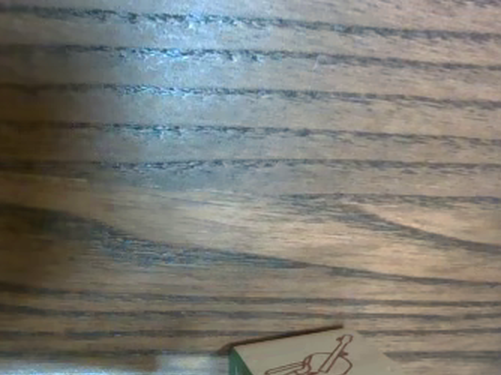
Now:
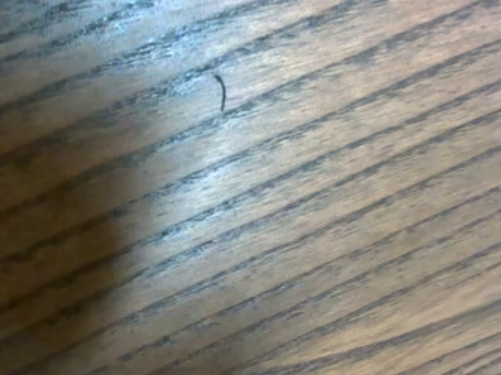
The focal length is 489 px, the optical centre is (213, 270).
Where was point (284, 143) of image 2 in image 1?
[469, 4]
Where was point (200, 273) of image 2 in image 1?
[359, 85]
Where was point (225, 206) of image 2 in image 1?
[405, 34]
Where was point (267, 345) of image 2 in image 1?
[378, 189]
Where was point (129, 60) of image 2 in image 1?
out of view
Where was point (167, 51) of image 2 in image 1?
out of view
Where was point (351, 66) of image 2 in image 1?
out of view
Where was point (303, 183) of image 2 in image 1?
[466, 51]
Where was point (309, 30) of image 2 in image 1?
out of view
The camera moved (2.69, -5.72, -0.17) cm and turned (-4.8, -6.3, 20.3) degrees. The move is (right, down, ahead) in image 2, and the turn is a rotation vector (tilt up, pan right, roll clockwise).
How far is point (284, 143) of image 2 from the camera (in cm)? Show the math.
In image 1: (469, 4)
Lens distortion: small
Without the rotation = (469, 4) rotated by (4.8, 6.3, -20.3) degrees = (427, -162)
Shift in y = -162 - 143 = -305 px
Pixels from centre = -162 - 270 = -432 px
Depth = (focal length * move down - pixels from centre * move ahead) / shift = (489 * (-5.72) - (-432) * (-0.17)) / (-305) = (-2797.08 - 73.44) / (-305) = -2870.52 / (-305) = 9.4 cm
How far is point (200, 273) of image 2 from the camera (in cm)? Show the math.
In image 1: (359, 85)
Lens distortion: small
Without the rotation = (359, 85) rotated by (4.8, 6.3, -20.3) degrees = (338, -22)
Shift in y = -22 - 273 = -295 px
Pixels from centre = -22 - 270 = -292 px
Depth = (focal length * move down - pixels from centre * move ahead) / shift = (489 * (-5.72) - (-292) * (-0.17)) / (-295) = (-2797.08 - 49.64) / (-295) = -2846.72 / (-295) = 9.6 cm
